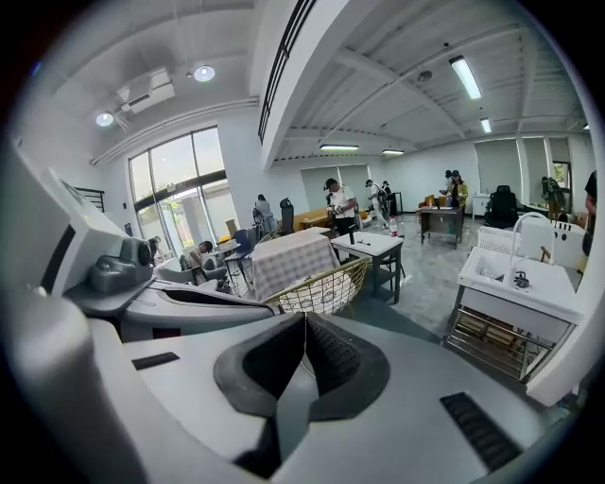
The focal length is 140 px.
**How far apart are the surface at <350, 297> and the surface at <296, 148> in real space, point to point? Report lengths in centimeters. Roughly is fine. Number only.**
425

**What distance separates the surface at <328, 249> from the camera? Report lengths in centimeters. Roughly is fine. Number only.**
116

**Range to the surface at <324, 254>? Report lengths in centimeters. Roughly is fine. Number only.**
116

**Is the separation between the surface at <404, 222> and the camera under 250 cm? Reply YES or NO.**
NO

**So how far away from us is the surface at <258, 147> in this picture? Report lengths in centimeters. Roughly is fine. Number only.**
396

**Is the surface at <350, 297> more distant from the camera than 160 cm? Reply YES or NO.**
NO

